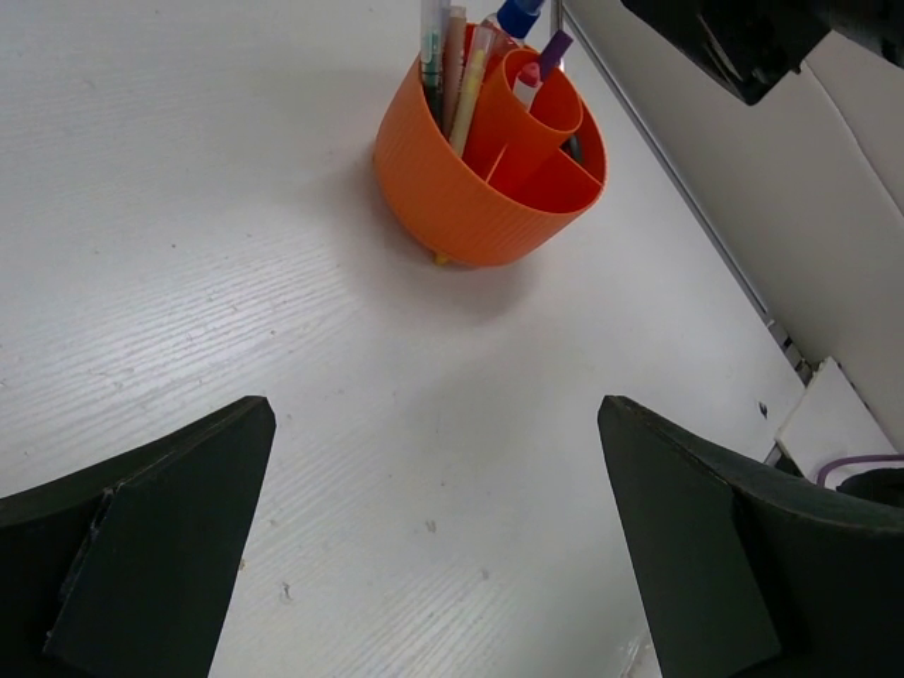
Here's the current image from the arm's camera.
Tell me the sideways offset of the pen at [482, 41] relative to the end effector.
2.3 centimetres to the right
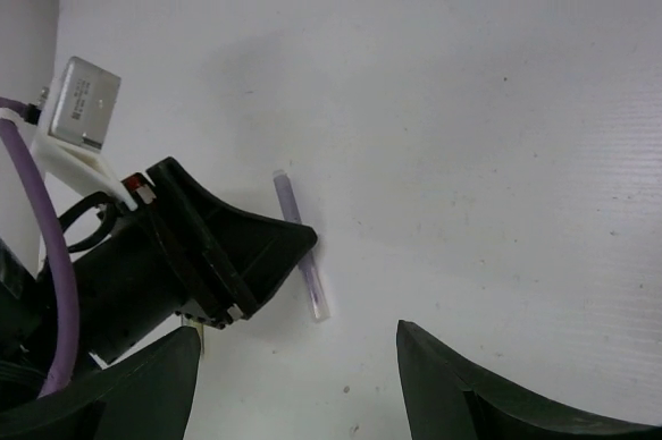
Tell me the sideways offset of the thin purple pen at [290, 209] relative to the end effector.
1.1 centimetres to the left
